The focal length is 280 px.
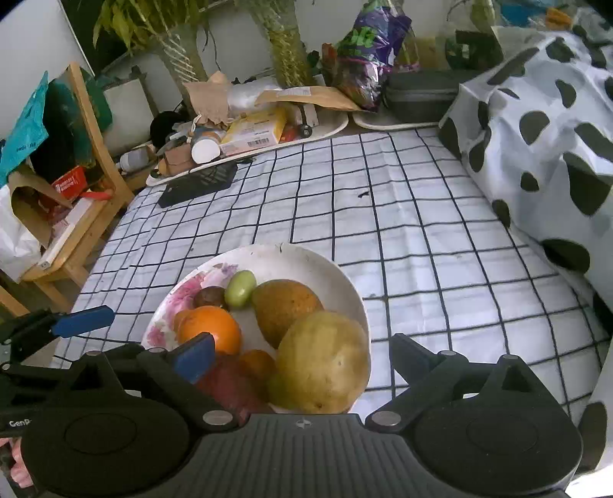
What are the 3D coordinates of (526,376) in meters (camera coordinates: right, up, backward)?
(0.070, -0.034, -0.064)

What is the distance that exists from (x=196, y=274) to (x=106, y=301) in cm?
19.1

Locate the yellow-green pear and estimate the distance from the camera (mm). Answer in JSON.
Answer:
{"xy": [323, 362], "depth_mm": 121}

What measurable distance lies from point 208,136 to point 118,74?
944 millimetres

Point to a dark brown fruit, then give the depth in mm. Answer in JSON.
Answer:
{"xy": [209, 296], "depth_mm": 251}

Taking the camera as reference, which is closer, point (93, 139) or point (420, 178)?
point (420, 178)

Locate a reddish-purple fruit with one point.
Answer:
(226, 383)

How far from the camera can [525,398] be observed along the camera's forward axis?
0.051m

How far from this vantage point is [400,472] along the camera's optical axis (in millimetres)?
40

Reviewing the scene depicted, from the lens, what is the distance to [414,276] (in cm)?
23.6

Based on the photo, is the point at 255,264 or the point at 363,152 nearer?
the point at 255,264

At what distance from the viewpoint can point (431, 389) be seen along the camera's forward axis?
66 mm

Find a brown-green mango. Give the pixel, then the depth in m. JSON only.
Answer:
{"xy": [285, 305], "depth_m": 0.204}

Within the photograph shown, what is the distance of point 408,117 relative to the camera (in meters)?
0.376

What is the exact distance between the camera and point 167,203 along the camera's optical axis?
451 mm

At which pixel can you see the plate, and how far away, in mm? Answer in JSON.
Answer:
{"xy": [336, 276], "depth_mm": 223}

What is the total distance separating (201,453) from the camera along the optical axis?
4.4 cm

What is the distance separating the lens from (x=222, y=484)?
0.121 ft

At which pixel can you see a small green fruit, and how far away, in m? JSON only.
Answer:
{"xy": [240, 288], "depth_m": 0.245}

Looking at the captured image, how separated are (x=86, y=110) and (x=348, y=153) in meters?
0.871

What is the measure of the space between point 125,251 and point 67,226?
1.551 ft

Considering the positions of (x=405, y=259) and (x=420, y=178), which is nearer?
(x=405, y=259)

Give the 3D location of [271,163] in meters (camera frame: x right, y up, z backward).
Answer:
(-0.049, 0.164, -0.435)
